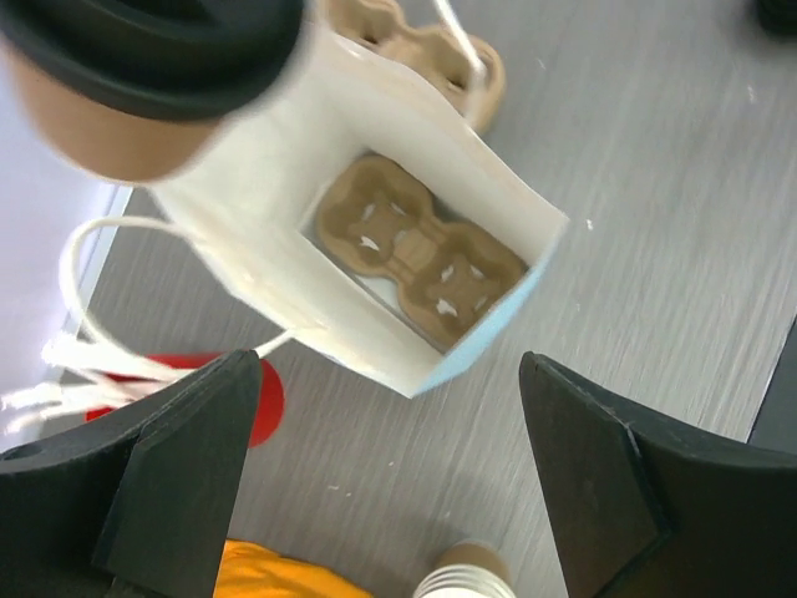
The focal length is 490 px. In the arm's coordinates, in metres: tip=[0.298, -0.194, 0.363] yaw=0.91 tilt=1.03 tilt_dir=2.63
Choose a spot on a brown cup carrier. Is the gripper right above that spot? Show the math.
Brown cup carrier: at (377, 223)
Going straight down, the gripper lands at: (476, 365)
Offset right in the image ≈ -0.097 m
Offset up in the image ≈ 0.145 m
Image right, in the arm's axes = (cos(yaw), sin(yaw)) = (cos(0.91), sin(0.91)) = (0.614, 0.790)
Image up, in the arm's axes = (-sin(yaw), cos(yaw)) = (-0.790, 0.614)
Move = offset right · image right + offset up · image up = -0.097 · (0.614, 0.790) + 0.145 · (-0.790, 0.614) = (-0.174, 0.012) m
Target = tip + move = (0.298, -0.194) + (-0.174, 0.012) = (0.124, -0.182) m
Length of the move = √((-0.174)² + 0.012²) = 0.174 m
Lined up (within 0.02 m)? 0.174 ≥ 0.02, so no
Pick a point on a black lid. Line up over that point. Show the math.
Black lid: at (153, 59)
Going straight down, the gripper lands at: (476, 365)
Offset right in the image ≈ -0.044 m
Offset up in the image ≈ 0.072 m
Image right, in the arm's axes = (cos(yaw), sin(yaw)) = (cos(0.91), sin(0.91)) = (0.614, 0.790)
Image up, in the arm's axes = (-sin(yaw), cos(yaw)) = (-0.790, 0.614)
Move = offset right · image right + offset up · image up = -0.044 · (0.614, 0.790) + 0.072 · (-0.790, 0.614) = (-0.084, 0.009) m
Target = tip + move = (0.298, -0.194) + (-0.084, 0.009) = (0.214, -0.185) m
Length of the move = √((-0.084)² + 0.009²) = 0.084 m
Lined up before moving (within 0.02 m)? 0.084 ≥ 0.02, so no
